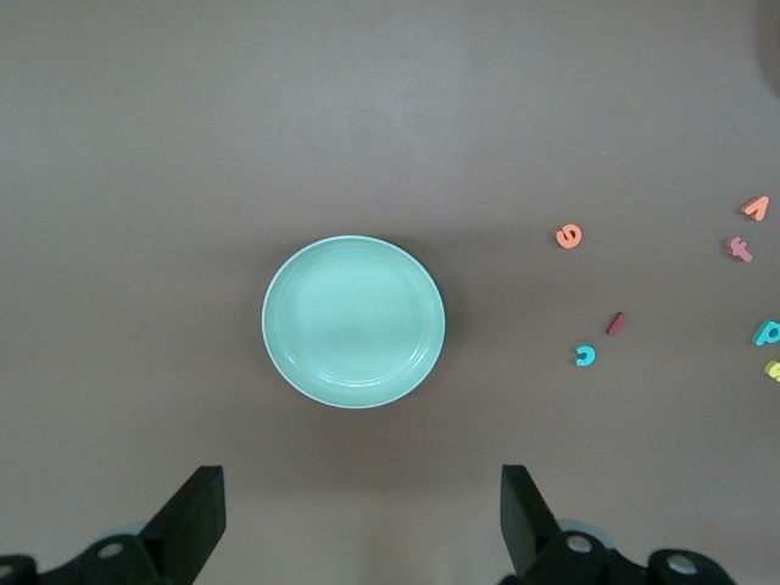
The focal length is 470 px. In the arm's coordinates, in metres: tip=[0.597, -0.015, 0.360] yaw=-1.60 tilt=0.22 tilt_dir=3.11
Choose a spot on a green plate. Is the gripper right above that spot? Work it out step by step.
Green plate: at (354, 310)
Spot straight below the gripper: (383, 254)
Error right in the picture ≈ -0.034 m
Error up in the picture ≈ -0.065 m
Picture right, in the arm's axes = (cos(yaw), sin(yaw)) = (cos(-1.60), sin(-1.60)) = (-0.029, -1.000)
Picture up, in the arm's axes = (-sin(yaw), cos(yaw)) = (1.000, -0.029)
Move = error right · picture right + error up · picture up = -0.034 · (-0.029, -1.000) + (-0.065) · (1.000, -0.029) = (-0.064, 0.036) m
Target = tip + move = (0.597, -0.015) + (-0.064, 0.036) = (0.533, 0.021) m
Length of the move = √((-0.064)² + 0.036²) = 0.073 m
Lined up (within 0.02 m)? 0.073 ≥ 0.02, so no
